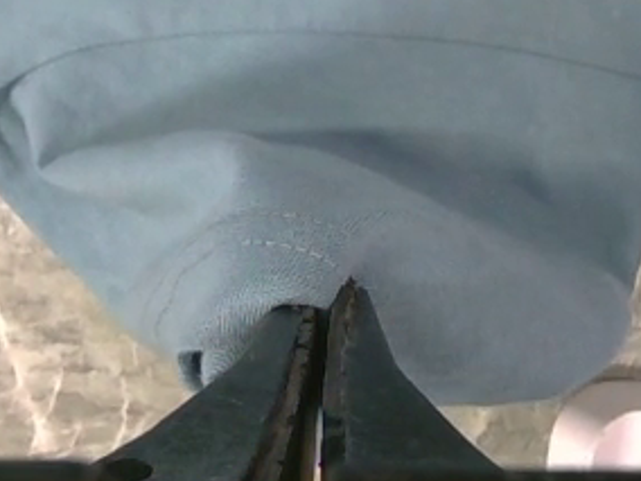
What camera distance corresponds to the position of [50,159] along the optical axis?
0.868 ft

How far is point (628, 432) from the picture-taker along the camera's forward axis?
0.262m

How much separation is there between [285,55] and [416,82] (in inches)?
1.52

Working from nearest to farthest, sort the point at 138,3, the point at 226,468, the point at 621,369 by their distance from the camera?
the point at 226,468, the point at 138,3, the point at 621,369

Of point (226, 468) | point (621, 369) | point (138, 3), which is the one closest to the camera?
point (226, 468)

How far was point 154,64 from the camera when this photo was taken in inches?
10.17

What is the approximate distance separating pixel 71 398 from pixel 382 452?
0.238m

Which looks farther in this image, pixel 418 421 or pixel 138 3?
pixel 138 3

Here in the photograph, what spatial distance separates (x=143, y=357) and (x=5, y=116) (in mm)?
87

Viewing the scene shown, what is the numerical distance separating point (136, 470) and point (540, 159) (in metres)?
0.201

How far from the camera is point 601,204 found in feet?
0.847

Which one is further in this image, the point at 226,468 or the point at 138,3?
the point at 138,3

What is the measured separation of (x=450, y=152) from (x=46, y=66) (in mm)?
121

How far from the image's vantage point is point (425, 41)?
0.819ft

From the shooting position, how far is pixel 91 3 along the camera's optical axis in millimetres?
253

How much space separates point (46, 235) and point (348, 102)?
0.332ft

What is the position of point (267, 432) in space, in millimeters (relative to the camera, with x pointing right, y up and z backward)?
(-5, -19, -88)

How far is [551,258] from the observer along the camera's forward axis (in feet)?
0.828

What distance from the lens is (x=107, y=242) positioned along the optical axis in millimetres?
259

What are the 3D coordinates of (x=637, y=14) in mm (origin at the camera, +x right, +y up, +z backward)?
(88, 63, -241)

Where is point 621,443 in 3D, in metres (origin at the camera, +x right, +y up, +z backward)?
(0.090, -0.060, -0.263)

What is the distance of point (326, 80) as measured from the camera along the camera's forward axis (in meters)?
0.256

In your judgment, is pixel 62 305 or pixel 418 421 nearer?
pixel 418 421
